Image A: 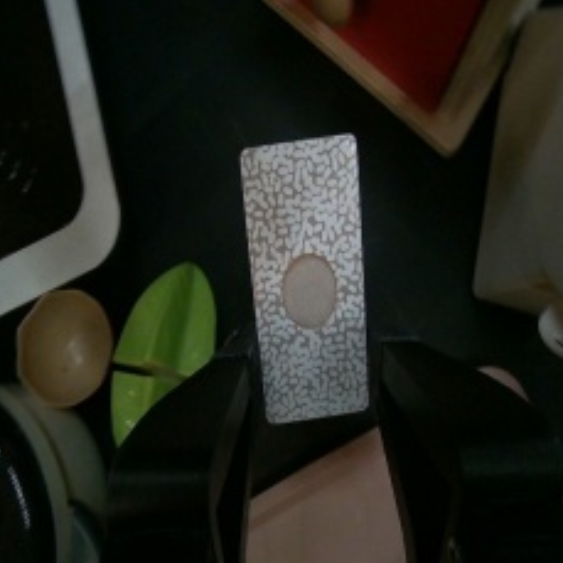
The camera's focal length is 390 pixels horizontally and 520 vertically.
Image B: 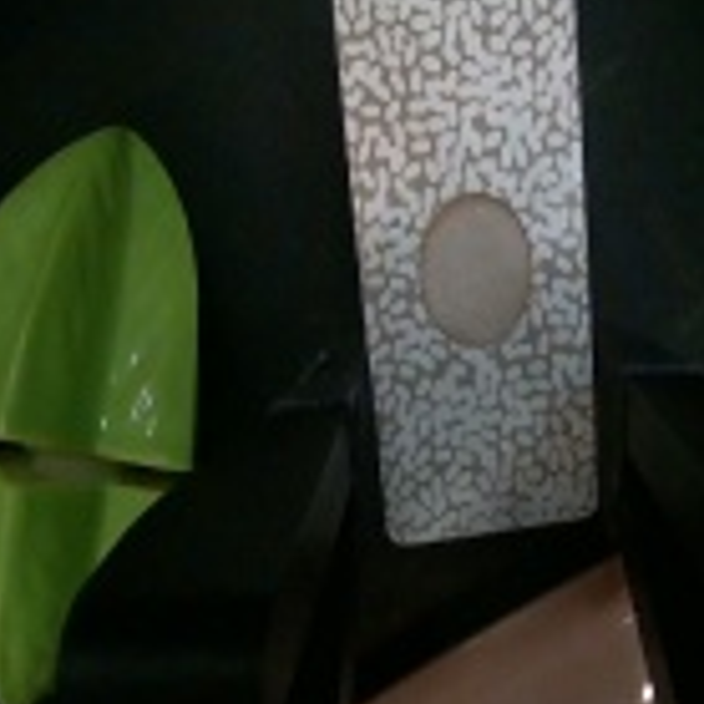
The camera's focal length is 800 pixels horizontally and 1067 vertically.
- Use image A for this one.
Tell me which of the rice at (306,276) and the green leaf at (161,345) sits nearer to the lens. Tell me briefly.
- That's the rice.
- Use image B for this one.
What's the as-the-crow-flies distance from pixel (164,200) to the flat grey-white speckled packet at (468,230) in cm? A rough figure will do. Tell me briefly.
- About 6 centimeters.
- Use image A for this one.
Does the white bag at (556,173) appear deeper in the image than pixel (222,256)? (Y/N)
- N.
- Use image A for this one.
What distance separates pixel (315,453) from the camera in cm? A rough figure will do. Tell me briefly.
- I'd estimate 19 centimeters.
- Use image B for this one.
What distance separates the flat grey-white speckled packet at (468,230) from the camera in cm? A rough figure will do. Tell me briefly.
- About 12 centimeters.
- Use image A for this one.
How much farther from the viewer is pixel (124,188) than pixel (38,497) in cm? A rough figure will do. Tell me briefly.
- I'd say 7 centimeters.
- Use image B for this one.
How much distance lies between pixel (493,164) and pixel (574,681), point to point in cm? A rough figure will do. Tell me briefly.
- 9 centimeters or so.
